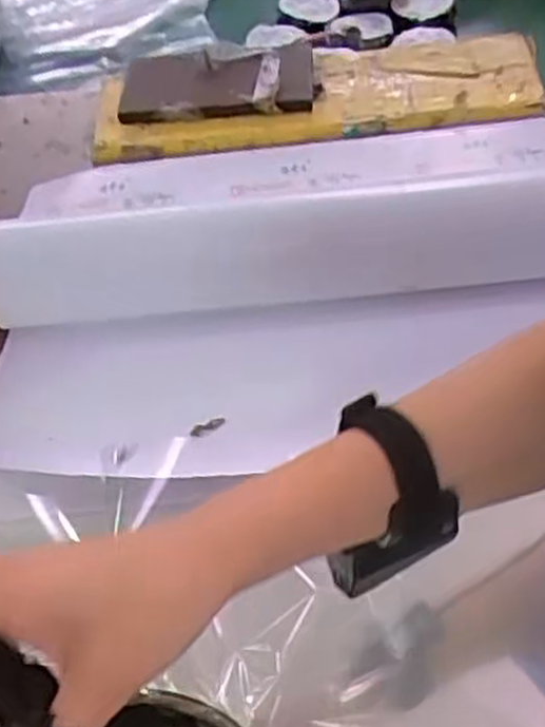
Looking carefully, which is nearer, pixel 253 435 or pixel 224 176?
pixel 253 435

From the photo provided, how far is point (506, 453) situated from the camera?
0.378 m

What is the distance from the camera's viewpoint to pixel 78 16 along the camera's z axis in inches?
95.13

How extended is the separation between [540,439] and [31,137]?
0.690 meters

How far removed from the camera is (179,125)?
0.807 m

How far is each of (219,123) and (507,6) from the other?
1.432 metres

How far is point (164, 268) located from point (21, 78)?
6.186ft

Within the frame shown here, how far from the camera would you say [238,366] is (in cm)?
64.2

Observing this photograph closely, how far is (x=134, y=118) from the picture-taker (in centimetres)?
81.5

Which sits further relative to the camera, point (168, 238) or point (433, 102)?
point (433, 102)

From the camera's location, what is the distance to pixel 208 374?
63.7 cm

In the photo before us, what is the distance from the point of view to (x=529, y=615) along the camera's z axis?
561 mm

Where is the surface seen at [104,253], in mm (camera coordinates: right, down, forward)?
(-126, -81, 655)

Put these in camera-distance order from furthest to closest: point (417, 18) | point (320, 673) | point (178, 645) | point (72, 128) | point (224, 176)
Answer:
point (417, 18)
point (72, 128)
point (224, 176)
point (320, 673)
point (178, 645)

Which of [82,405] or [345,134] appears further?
[345,134]

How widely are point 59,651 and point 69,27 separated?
91.59 inches

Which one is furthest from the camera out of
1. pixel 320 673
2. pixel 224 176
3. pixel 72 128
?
pixel 72 128

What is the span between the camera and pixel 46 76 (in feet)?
7.606

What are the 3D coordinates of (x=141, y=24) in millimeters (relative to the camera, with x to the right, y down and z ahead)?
(-320, -842, 2235)

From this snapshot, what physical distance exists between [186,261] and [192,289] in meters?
0.022

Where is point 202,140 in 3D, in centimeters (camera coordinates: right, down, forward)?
(-6.1, -20.0, 79.0)

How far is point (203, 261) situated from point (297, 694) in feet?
1.088

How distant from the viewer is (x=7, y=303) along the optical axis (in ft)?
2.197
